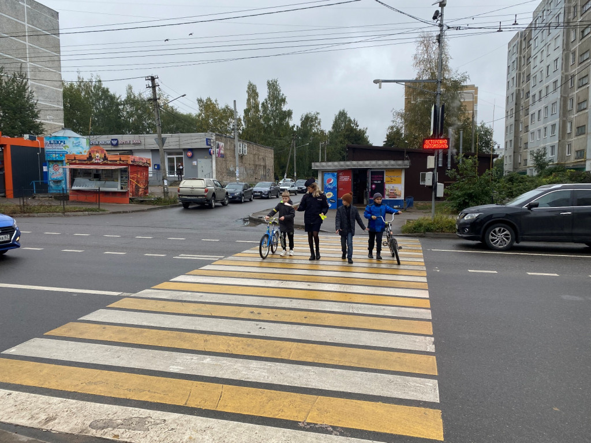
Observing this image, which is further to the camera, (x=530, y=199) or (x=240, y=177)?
(x=240, y=177)

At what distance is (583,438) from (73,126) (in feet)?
261

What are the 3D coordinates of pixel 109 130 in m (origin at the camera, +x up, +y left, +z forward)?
(16.20, 33.07, 73.62)

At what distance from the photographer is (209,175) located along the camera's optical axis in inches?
1770

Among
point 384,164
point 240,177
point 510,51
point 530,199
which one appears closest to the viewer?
point 530,199

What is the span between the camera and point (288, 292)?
268 inches

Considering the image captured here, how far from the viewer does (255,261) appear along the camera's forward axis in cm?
976

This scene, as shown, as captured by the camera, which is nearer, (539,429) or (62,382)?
(539,429)

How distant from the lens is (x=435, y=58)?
39.7 metres

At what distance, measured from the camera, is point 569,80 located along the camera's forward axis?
150 feet

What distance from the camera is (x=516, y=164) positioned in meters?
64.0

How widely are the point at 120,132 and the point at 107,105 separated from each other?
550 cm

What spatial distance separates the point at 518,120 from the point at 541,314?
223 feet

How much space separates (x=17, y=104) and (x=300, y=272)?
4561 centimetres

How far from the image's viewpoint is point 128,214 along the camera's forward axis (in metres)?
22.3

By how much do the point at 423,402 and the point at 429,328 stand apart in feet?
6.18

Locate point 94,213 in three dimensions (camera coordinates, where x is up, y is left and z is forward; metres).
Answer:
(0.41, 10.51, 21.66)

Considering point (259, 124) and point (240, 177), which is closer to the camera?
point (240, 177)

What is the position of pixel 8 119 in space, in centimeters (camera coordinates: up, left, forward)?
(1015, 2857, 4119)

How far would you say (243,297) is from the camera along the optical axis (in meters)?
6.49

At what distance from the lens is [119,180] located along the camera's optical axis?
1080 inches

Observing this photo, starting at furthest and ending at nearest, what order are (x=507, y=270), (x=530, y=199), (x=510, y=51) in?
(x=510, y=51) → (x=530, y=199) → (x=507, y=270)
